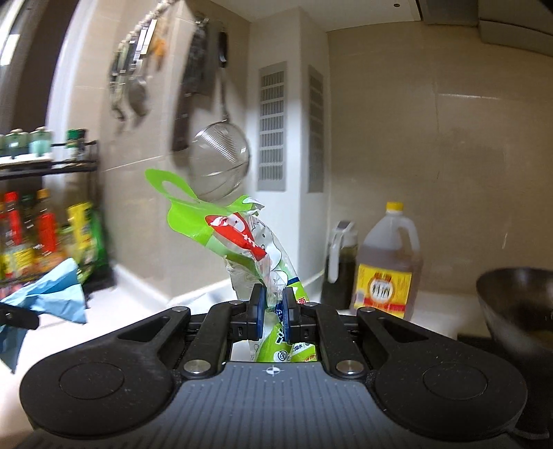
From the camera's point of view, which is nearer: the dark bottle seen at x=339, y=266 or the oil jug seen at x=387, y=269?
oil jug
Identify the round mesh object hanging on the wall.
It is a kitchen strainer.
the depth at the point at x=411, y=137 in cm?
52.2
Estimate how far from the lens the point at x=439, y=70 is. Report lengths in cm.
44.6
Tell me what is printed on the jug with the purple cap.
The jug's cap is yellow, not purple.
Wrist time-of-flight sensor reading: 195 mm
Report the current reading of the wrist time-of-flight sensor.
195 mm
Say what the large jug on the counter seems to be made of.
It seems to be made of translucent plastic.
